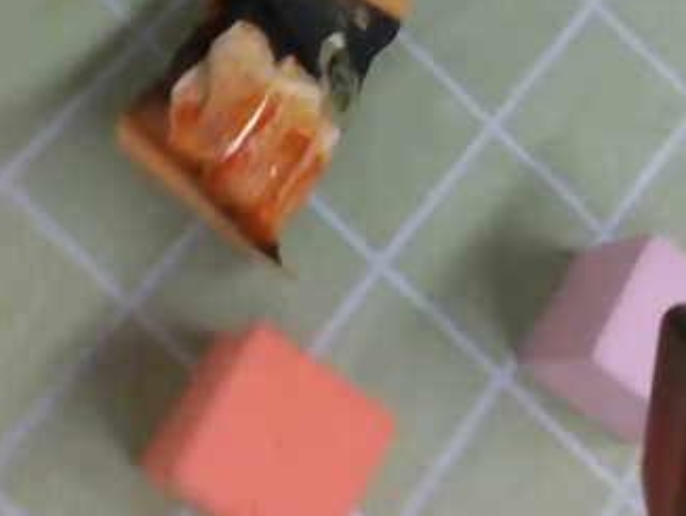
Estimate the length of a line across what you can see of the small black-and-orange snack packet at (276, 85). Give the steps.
Real span ≈ 4.4 cm
Opposite edges: (184, 40), (344, 119)
Apparent span = √((344 − 184)² + (119 − 40)²) = 178 px
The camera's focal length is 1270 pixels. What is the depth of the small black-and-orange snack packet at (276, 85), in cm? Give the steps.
Depth = focal length × real span ÷ apparent span = 1270 × 4.4 ÷ 178 = 31.4 cm
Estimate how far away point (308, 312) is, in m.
0.314
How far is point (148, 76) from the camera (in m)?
0.321
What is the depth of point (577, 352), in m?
0.301
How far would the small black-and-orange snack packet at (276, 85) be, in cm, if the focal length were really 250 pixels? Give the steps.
Depth = focal length × real span ÷ apparent span = 250 × 4.4 ÷ 178 = 6.2 cm
